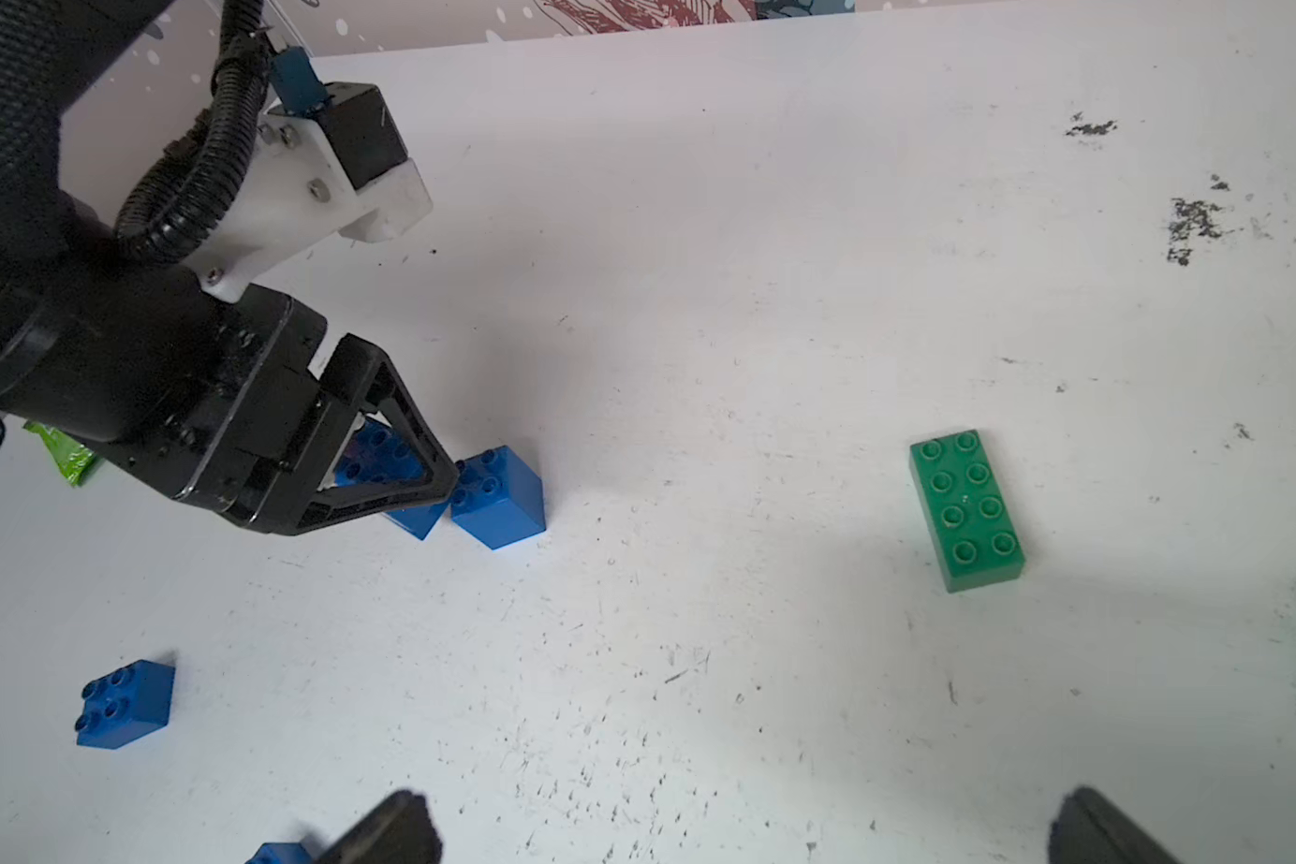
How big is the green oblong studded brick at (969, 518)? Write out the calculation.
Actual span ≈ 6.6 cm
Edges: (945, 435), (989, 584)
Span in pixels = √((989 - 945)² + (584 - 435)²) = 155 px
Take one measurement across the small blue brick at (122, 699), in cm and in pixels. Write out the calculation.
Actual span ≈ 3.5 cm
Edges: (110, 673), (139, 737)
Span in pixels = √((139 - 110)² + (737 - 673)²) = 70 px
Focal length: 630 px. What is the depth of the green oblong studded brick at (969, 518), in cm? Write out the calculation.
Distance from the camera = focal length × actual span / span in pixels = 630 × 6.6 / 155 = 26.8 cm
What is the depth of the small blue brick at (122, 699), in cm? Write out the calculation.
Distance from the camera = focal length × actual span / span in pixels = 630 × 3.5 / 70 = 31.5 cm
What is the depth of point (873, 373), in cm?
34.5
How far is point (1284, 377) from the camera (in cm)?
29.6
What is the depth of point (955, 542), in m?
0.273
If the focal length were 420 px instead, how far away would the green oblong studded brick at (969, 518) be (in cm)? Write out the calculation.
Distance from the camera = focal length × actual span / span in pixels = 420 × 6.6 / 155 = 17.9 cm
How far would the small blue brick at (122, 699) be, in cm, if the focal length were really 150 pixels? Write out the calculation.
Distance from the camera = focal length × actual span / span in pixels = 150 × 3.5 / 70 = 7.5 cm
